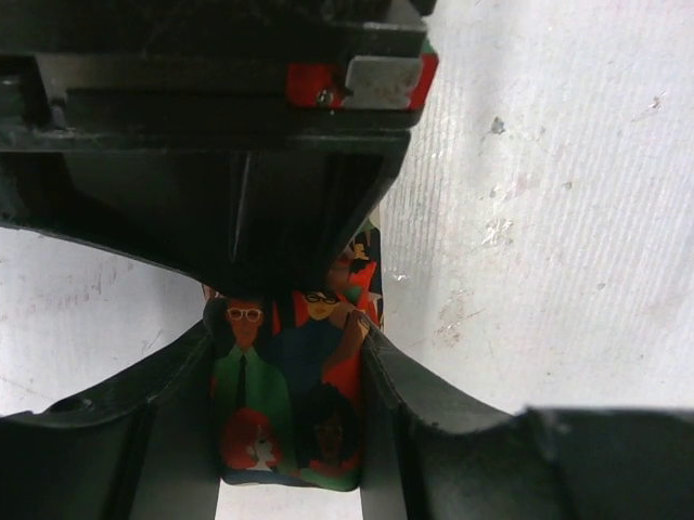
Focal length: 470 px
Q: Measure how much further back the surface at x=578, y=33 is relative to the surface at x=446, y=388.
A: 5.5 centimetres
Q: Estimate the camera's range to the surface at x=189, y=142.
A: 6.1 centimetres
Q: Depth order question: does the surface at x=656, y=356 come after the surface at x=477, y=20 going away from the camera? (Y/N)
A: Y
Q: What's the 3D distance the surface at x=441, y=338 to the surface at x=624, y=210?
A: 7.3 centimetres
